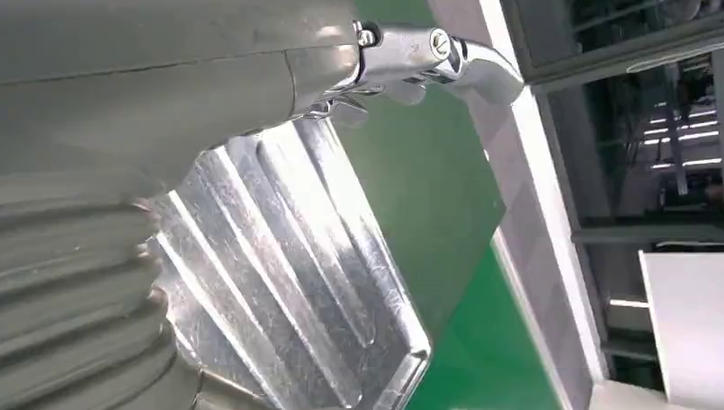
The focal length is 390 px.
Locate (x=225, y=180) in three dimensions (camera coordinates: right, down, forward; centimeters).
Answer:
(-8.9, -1.6, 25.2)

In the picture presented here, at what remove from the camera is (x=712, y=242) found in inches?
71.41

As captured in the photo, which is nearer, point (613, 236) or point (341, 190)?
point (341, 190)

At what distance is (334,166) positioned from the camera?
12.49 inches

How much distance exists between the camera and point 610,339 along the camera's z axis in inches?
94.44

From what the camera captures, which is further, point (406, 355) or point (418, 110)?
point (418, 110)

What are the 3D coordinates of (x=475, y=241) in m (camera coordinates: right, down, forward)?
(0.180, 0.058, 0.611)

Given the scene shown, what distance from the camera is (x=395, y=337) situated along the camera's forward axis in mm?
349

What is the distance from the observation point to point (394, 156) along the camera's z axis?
1.538 feet

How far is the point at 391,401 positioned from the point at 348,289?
10.3 centimetres

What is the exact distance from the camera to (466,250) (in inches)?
22.96

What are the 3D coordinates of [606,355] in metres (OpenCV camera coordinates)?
(1.560, 0.962, 2.406)

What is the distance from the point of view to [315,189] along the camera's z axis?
1.006 feet

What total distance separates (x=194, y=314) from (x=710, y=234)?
2.393 metres

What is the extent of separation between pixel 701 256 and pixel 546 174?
2.740ft

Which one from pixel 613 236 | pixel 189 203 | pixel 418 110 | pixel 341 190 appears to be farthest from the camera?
pixel 613 236

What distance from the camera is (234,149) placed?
25.9cm

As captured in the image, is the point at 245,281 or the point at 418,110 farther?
the point at 418,110

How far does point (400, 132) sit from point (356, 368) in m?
0.285

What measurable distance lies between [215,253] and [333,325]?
0.113 meters

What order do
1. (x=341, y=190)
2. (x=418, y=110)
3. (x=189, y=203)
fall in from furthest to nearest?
(x=418, y=110)
(x=341, y=190)
(x=189, y=203)

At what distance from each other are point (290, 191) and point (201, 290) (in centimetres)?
9.5

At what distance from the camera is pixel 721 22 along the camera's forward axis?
158.9 cm
